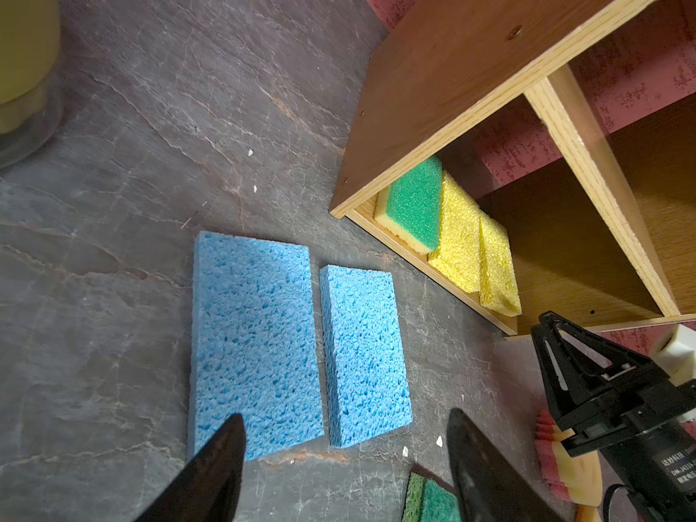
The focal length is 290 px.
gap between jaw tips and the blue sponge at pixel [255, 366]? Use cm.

~9.5 cm

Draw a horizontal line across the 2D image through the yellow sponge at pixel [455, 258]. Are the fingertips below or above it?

below

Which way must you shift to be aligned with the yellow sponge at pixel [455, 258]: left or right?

right

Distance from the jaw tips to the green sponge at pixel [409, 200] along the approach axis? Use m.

~0.215 m

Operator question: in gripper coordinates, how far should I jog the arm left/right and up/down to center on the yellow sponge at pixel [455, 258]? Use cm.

12.1 cm to the right, 5.3 cm down

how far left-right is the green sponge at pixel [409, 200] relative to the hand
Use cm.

6.4 cm to the right

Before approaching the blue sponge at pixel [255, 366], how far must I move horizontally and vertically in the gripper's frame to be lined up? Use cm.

5.1 cm to the left, 4.2 cm down

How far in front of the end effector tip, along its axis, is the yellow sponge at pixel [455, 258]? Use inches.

~8.7 in

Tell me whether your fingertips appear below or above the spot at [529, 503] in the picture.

above

